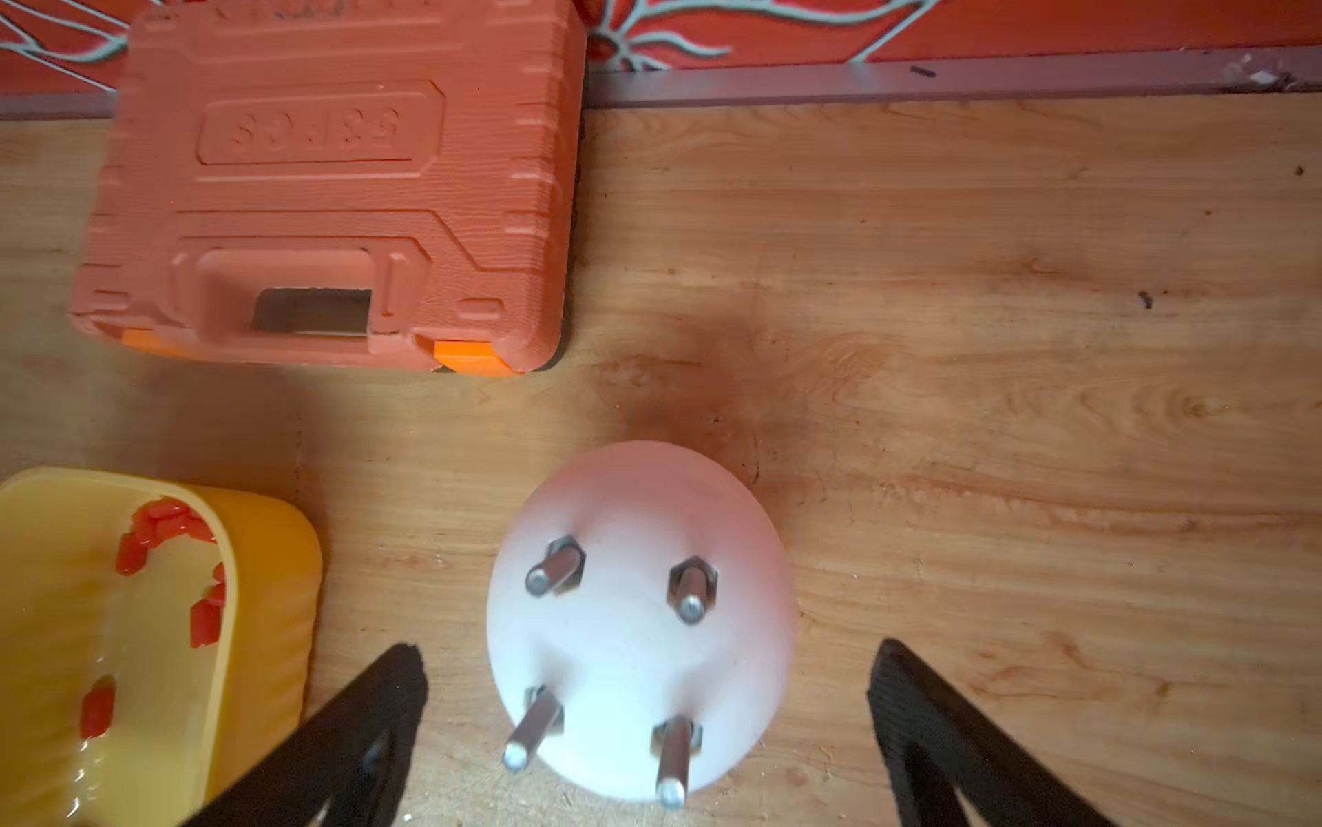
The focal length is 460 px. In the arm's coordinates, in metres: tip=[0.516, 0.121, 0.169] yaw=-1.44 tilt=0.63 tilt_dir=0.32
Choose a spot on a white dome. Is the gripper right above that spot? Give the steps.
White dome: pixel (630, 665)
Going straight down, the gripper lands at: (669, 608)
Offset right in the picture ≈ -0.012 m
Offset up in the picture ≈ -0.016 m
Picture right, in the arm's axes = (cos(yaw), sin(yaw)) = (cos(-1.44), sin(-1.44)) = (0.130, -0.991)
Picture up, in the arm's axes = (-sin(yaw), cos(yaw)) = (0.991, 0.130)
Move = offset right · picture right + offset up · picture up = -0.012 · (0.130, -0.991) + (-0.016) · (0.991, 0.130) = (-0.017, 0.010) m
Target = tip + move = (0.516, 0.121) + (-0.017, 0.010) = (0.499, 0.131) m
Distance to move = √((-0.017)² + 0.010²) = 0.01972 m
Lined up (within 0.02 m)? 0.01972 < 0.02, so yes
